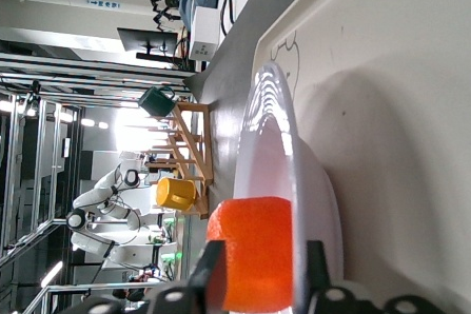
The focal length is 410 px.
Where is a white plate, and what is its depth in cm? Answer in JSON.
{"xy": [277, 165], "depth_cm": 28.8}
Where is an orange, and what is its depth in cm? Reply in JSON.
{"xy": [254, 224], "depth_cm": 20.0}
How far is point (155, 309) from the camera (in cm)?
11.2
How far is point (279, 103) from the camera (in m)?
0.190
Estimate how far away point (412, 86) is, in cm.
15.5
